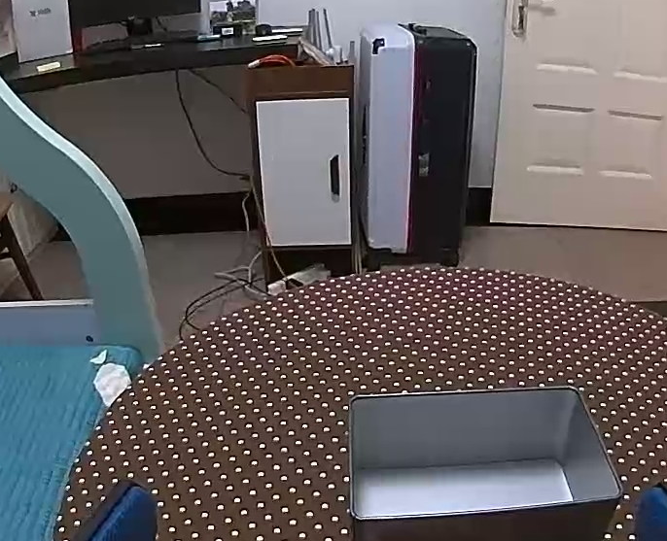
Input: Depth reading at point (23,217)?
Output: ~222 cm
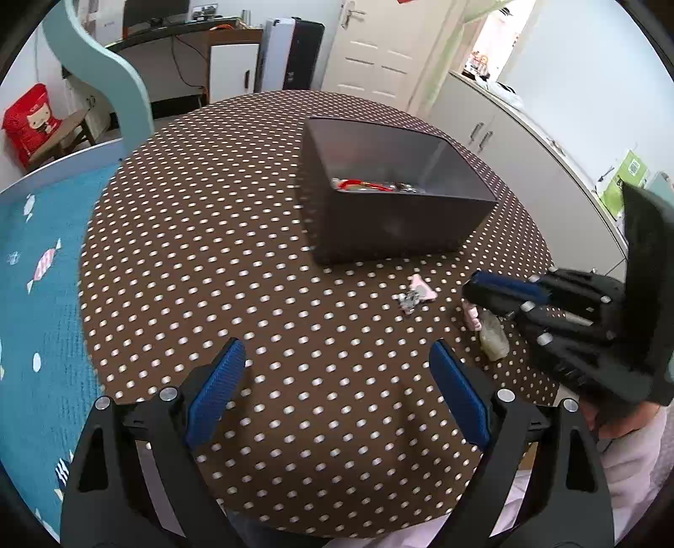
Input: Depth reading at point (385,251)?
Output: ~19 cm
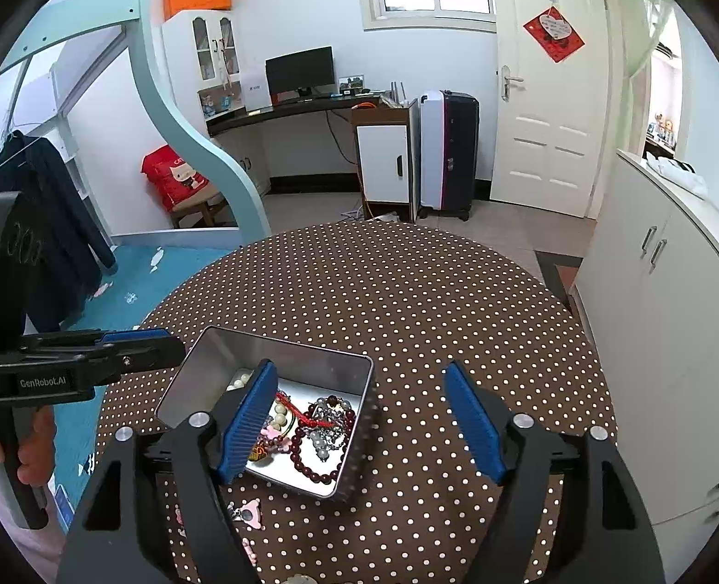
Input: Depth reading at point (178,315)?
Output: ~33 cm
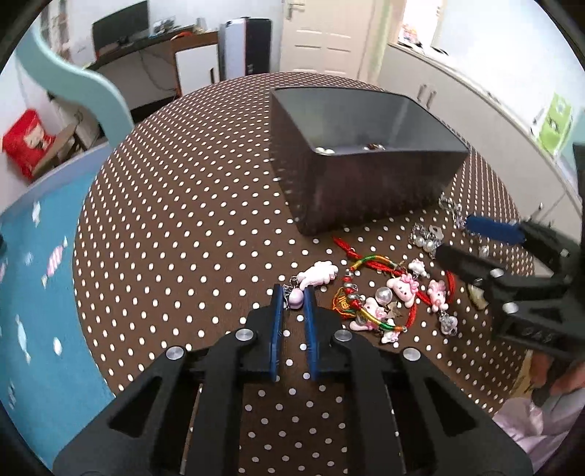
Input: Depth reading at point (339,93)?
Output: ~16 cm
